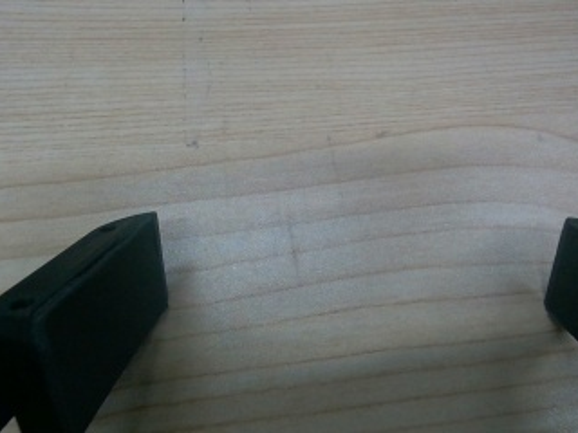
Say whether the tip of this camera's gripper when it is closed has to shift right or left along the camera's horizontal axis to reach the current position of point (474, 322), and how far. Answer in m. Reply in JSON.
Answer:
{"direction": "right", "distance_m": 0.027}

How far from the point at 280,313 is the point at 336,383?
2.1 centimetres

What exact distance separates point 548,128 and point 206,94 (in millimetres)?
108

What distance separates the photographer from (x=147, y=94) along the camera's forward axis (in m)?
0.131

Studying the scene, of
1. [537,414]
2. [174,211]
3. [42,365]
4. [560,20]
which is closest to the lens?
[42,365]

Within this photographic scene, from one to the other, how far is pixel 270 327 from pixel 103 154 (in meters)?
0.073

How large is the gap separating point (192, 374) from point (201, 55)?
0.103 metres

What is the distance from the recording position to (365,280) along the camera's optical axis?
100 millimetres

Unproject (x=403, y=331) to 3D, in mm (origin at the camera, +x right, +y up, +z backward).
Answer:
(28, -28, -94)

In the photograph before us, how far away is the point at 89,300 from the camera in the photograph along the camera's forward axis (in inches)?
2.55

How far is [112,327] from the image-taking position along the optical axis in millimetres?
70

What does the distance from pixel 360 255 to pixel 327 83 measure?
0.060m

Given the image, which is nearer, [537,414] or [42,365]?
[42,365]

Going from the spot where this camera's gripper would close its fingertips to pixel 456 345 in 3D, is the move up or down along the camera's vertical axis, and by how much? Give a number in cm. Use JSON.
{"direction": "down", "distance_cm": 2.4}

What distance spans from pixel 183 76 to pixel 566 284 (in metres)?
0.124

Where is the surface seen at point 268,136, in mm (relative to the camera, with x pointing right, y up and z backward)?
(-6, 25, -121)

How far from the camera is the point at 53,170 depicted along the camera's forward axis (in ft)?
0.397

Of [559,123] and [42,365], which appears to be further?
[559,123]

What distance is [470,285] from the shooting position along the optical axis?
97 mm

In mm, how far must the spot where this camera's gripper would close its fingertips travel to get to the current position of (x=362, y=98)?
48

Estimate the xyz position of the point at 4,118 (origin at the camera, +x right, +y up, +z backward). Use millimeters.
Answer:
(-89, 31, -130)

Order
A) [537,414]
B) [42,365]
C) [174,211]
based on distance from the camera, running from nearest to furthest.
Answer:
[42,365]
[537,414]
[174,211]

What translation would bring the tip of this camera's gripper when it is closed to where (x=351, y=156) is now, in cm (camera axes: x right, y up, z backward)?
(0.0, 2.6, -0.3)

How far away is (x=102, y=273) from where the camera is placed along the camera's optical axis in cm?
6.8

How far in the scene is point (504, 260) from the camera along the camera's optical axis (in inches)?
3.89

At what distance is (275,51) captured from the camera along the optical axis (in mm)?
136
